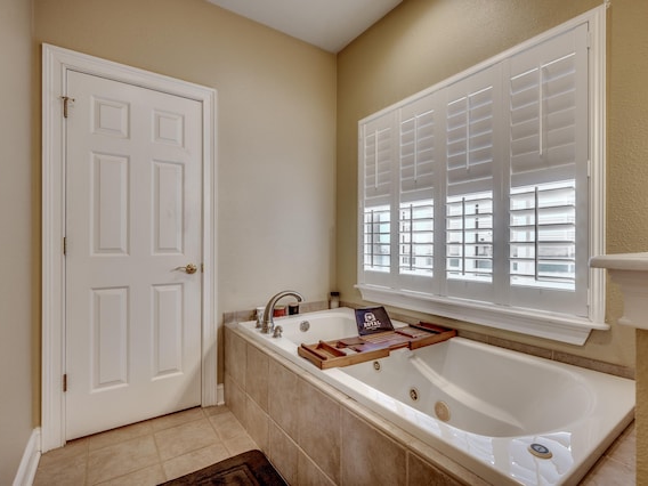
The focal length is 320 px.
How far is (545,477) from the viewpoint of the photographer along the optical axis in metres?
0.77

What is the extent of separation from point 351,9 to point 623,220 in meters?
2.13

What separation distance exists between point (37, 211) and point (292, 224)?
154cm

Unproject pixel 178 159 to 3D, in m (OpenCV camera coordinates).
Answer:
(-0.95, -0.55, 2.16)

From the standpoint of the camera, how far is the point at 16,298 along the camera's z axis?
1.45 metres

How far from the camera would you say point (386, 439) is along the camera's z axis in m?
1.00

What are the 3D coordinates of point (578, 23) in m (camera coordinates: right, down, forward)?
(1.09, -0.94, 1.37)

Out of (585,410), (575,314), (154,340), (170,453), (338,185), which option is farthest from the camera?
(338,185)

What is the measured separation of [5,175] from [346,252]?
208 centimetres

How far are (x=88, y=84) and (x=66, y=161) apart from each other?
0.46 metres

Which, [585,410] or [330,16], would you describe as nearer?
[585,410]

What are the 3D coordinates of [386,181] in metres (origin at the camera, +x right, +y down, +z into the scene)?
(0.45, -0.44, 2.34)

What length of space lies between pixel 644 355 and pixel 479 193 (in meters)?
1.39

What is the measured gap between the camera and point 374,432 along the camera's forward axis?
1.04m

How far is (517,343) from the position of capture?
1.61 m

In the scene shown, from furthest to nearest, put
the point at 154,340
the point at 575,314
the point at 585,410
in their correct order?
the point at 154,340 > the point at 575,314 > the point at 585,410

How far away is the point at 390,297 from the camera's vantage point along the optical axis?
7.54 feet

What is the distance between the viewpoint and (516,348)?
5.31 ft

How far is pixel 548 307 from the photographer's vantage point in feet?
4.83

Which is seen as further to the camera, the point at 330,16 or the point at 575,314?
the point at 330,16

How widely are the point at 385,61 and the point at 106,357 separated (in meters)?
2.69

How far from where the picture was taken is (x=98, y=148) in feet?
6.26
